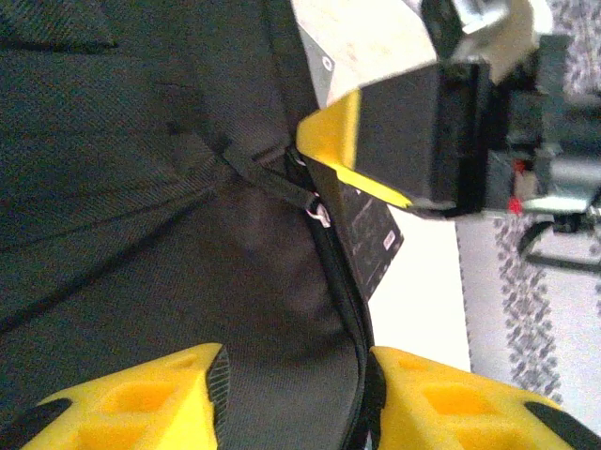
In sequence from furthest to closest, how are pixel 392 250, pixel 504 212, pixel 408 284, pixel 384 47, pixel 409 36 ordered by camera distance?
pixel 409 36 → pixel 384 47 → pixel 408 284 → pixel 392 250 → pixel 504 212

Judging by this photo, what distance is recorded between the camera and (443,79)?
0.16m

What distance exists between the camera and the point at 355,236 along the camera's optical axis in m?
0.39

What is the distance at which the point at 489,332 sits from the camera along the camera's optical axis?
66.8cm

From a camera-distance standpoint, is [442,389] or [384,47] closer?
[442,389]

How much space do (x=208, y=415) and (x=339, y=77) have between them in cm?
42.8

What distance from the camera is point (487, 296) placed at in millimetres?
673

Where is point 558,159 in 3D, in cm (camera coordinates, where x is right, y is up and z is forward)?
(10.6, 2.7, 14.7)

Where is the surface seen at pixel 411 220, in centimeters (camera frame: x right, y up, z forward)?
(16.7, 1.0, 52.4)

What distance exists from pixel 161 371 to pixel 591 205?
17.5cm

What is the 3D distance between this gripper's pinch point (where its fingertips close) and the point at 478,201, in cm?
9.9

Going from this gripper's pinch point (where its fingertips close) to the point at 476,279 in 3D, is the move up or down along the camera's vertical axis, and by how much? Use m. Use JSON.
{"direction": "down", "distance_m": 0.063}

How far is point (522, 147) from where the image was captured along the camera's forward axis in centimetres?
13.5

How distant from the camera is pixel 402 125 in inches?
6.16

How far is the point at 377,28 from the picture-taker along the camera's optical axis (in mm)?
521

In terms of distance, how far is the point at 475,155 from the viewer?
0.15 m

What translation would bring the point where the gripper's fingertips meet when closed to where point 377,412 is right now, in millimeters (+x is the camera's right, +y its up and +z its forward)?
(18, -7, -11)

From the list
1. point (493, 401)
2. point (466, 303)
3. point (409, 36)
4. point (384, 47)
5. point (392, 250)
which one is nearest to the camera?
point (493, 401)

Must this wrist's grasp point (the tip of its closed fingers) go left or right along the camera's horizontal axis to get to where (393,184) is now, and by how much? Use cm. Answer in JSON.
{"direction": "right", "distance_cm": 4.1}

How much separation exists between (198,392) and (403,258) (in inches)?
17.81

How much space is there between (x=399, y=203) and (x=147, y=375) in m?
0.14

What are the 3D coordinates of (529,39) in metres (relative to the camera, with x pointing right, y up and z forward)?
(0.105, 0.084, 0.162)

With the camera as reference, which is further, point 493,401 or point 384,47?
point 384,47

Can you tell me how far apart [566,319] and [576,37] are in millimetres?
458

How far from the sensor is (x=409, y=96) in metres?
0.16

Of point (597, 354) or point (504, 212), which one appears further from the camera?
point (597, 354)

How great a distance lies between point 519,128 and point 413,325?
0.40 meters
